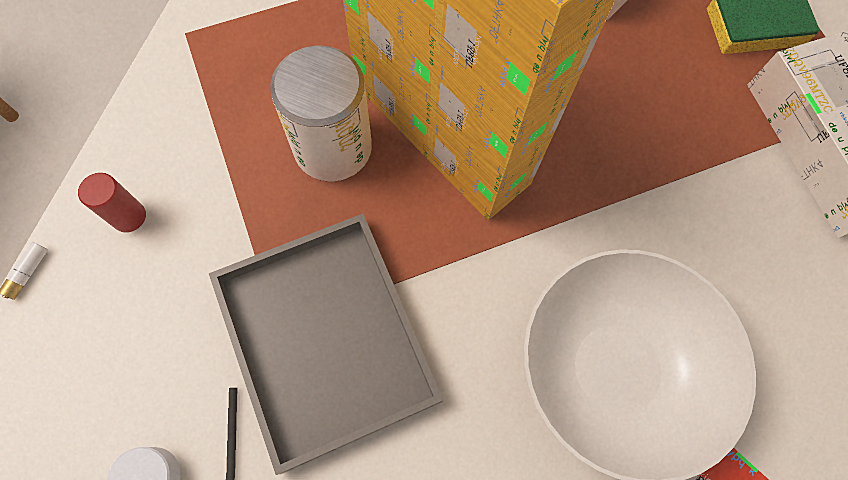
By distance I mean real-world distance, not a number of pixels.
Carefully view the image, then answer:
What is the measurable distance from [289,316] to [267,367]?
0.046m

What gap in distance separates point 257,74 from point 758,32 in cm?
49.8

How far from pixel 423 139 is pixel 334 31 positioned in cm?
16.8

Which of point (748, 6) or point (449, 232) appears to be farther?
point (748, 6)

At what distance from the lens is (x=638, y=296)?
0.531 metres

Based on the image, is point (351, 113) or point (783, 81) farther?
point (783, 81)

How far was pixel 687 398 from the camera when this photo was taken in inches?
20.01

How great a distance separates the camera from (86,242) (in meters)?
0.553

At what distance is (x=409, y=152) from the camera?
0.587m

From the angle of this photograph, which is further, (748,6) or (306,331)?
(748,6)

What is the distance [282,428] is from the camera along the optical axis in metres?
0.499

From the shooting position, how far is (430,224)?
0.563m

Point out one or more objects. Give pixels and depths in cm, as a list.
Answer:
- bowl (640, 366): 52.5 cm
- battery (22, 271): 52.9 cm

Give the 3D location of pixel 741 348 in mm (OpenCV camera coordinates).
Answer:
(250, 85, 485)

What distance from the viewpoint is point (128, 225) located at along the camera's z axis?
21.41 inches

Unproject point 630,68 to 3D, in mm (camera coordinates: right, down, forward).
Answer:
(209, -173, 624)

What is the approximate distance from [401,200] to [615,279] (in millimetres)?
202

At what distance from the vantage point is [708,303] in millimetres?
504
